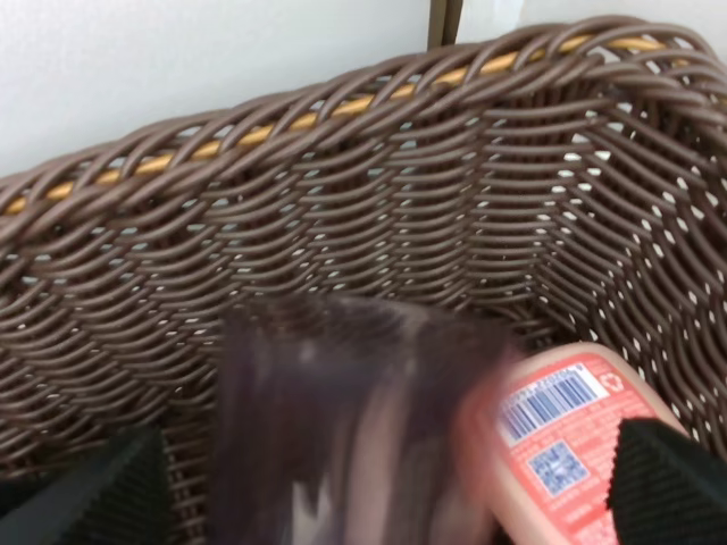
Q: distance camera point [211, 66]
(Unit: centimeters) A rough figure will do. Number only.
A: 26
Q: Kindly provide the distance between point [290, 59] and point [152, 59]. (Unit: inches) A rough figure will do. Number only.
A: 2
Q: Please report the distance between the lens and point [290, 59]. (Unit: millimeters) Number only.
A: 276
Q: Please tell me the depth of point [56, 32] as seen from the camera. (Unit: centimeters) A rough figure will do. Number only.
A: 23
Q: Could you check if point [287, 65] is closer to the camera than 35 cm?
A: yep
